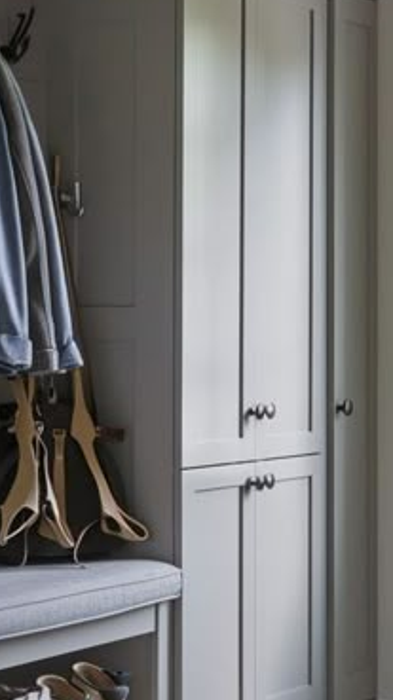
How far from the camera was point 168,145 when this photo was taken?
4.23 m

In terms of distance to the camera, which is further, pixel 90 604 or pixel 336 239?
pixel 336 239

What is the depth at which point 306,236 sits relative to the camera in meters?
4.72

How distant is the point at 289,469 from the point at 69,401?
0.63 meters

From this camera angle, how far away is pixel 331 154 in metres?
4.81

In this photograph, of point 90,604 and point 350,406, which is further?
point 350,406

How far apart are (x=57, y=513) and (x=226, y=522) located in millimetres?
476

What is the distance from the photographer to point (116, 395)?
4335mm

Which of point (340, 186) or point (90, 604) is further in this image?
point (340, 186)

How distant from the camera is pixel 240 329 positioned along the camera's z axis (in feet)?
14.6

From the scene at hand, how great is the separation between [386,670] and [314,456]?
2.25 feet

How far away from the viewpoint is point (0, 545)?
4063 mm

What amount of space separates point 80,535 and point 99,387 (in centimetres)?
40

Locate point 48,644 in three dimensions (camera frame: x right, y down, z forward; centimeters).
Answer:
(-31, 62, 384)

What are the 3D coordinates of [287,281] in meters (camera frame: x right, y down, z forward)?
(0.23, -0.17, 4.63)

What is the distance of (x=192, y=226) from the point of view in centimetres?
427

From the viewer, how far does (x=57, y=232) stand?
4.19 meters

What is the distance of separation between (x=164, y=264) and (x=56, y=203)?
346mm

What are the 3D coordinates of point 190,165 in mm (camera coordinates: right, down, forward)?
(-13, -428, 4250)

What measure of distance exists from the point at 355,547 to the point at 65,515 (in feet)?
3.43

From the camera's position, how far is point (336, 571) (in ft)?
15.8
